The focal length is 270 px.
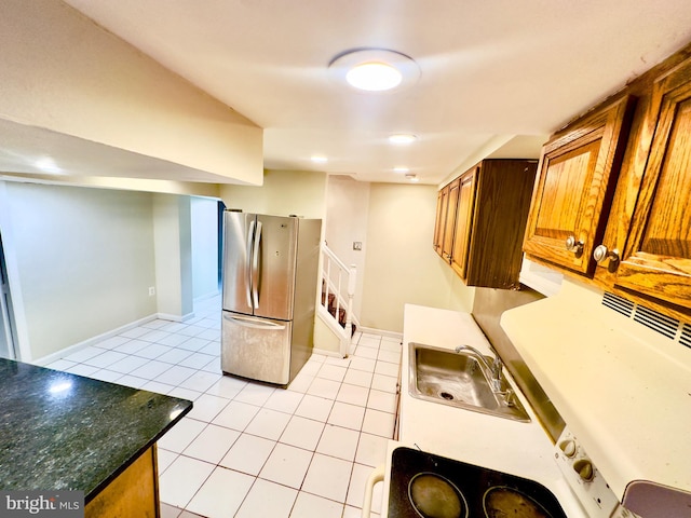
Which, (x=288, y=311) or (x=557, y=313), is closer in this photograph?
(x=557, y=313)

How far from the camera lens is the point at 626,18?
0.50 m

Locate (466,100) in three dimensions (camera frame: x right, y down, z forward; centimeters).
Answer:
(40, -53, 89)

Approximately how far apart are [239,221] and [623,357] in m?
2.58

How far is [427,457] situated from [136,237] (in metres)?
4.15

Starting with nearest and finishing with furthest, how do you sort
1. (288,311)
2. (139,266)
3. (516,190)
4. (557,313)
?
(557,313)
(516,190)
(288,311)
(139,266)

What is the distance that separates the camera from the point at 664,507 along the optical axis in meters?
0.44

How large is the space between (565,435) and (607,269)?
77 centimetres

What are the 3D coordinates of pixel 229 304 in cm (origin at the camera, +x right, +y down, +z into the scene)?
(-116, 46, 267)

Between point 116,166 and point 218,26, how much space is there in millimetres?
897

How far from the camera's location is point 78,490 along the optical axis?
0.76 metres

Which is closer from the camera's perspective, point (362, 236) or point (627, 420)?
point (627, 420)

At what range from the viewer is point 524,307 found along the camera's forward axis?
100 cm

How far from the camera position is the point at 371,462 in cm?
192

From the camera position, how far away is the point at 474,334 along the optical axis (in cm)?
228

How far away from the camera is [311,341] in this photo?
10.8ft

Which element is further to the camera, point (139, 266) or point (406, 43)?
point (139, 266)

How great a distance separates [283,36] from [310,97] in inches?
13.1

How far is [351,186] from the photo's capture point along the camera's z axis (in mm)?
3830

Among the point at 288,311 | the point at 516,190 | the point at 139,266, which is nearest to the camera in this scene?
the point at 516,190

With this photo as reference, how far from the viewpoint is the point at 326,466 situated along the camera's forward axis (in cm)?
187

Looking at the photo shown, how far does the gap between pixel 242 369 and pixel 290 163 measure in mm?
2119

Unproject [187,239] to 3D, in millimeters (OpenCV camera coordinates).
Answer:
(-2305, -291, 3900)
